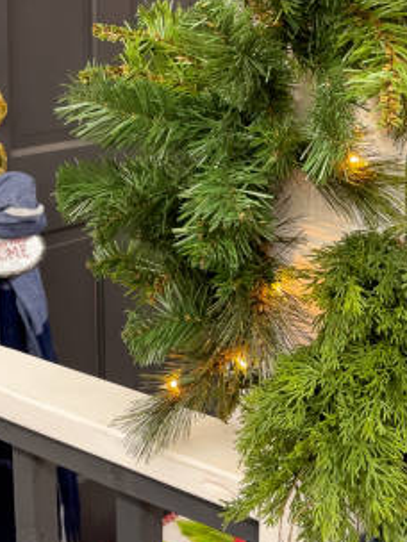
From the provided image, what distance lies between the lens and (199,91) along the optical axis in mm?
928

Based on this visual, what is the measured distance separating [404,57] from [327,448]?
1.02 ft

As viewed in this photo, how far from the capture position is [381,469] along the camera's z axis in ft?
2.58

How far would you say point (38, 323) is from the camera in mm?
2206

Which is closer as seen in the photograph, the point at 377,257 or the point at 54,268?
the point at 377,257

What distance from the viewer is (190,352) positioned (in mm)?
1017

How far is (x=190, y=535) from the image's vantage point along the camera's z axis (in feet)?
8.96

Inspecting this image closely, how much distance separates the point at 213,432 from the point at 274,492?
318 mm

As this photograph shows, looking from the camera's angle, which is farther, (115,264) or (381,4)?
(115,264)

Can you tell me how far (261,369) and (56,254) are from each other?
1556 mm

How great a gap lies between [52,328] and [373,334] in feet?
5.65

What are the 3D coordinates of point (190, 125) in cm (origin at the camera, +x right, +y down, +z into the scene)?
(-1, -13, 89)

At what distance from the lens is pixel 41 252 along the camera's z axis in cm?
220

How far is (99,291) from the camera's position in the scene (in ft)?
8.42

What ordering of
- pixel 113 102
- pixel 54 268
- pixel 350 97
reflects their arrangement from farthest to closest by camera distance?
pixel 54 268
pixel 113 102
pixel 350 97

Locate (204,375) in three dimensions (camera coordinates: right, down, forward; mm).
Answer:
(1, 104, 1019)

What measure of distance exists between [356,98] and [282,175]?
5.1 inches

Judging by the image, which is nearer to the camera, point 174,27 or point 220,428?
point 174,27

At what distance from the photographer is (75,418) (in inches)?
47.4

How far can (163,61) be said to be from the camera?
95cm

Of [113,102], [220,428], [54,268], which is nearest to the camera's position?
[113,102]

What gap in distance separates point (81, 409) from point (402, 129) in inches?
21.8

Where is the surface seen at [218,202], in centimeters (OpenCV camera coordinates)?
(1, -6, 82)
